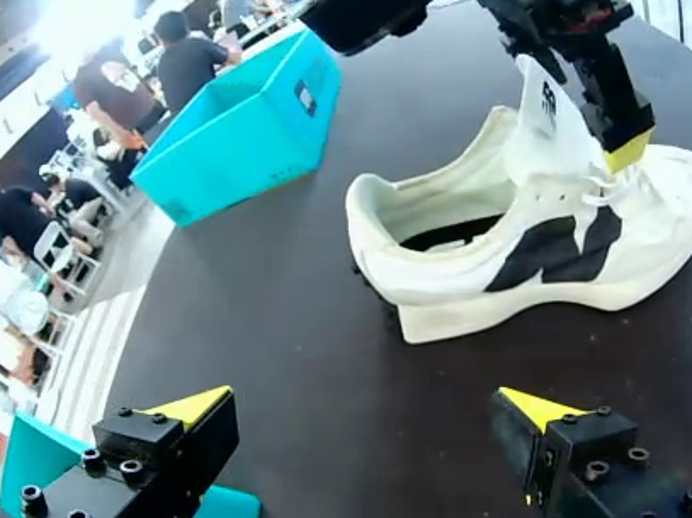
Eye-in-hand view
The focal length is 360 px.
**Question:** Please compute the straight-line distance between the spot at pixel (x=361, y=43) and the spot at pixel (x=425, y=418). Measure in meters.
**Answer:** about 0.224 m

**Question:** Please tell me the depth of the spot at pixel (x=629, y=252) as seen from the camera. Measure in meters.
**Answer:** about 0.171 m

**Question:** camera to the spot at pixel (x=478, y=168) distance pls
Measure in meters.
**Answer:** about 0.222 m

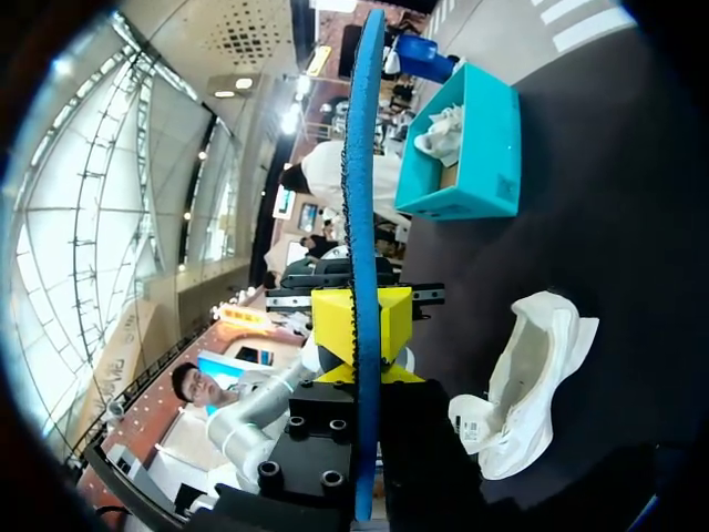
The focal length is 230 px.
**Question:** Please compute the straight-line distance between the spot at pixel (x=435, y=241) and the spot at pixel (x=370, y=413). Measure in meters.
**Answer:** about 0.658 m

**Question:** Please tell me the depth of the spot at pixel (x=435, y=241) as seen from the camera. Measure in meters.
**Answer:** about 0.679 m

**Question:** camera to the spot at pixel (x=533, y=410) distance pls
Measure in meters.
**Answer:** about 0.173 m

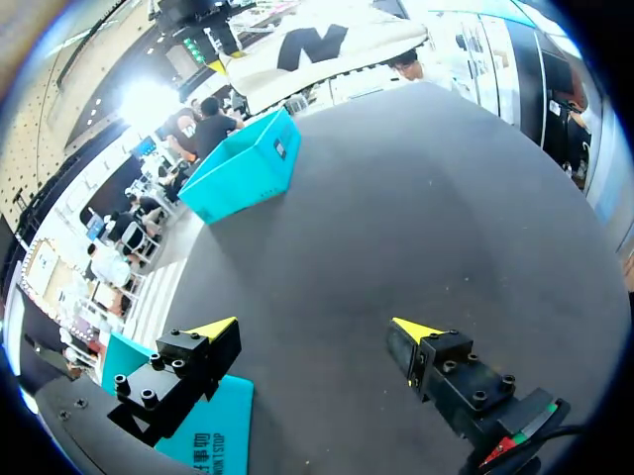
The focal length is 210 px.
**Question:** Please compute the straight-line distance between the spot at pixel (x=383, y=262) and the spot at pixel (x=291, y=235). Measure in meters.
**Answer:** about 0.183 m

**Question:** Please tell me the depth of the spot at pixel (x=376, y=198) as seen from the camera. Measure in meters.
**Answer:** about 0.347 m

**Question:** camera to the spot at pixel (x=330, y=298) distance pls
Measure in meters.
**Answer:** about 0.271 m

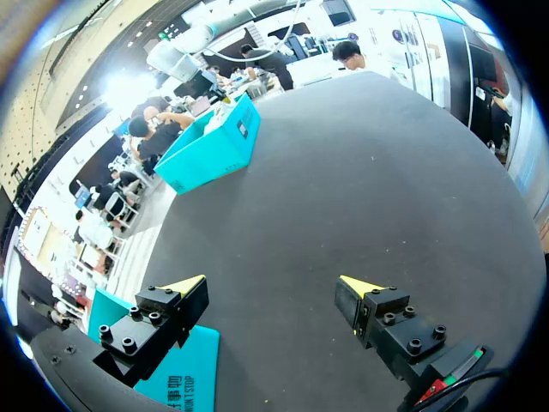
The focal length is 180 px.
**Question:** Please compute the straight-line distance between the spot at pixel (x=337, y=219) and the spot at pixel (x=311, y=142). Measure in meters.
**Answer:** about 0.247 m

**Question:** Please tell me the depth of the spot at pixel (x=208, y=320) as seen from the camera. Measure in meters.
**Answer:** about 0.253 m

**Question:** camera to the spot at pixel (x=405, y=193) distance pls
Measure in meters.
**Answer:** about 0.240 m

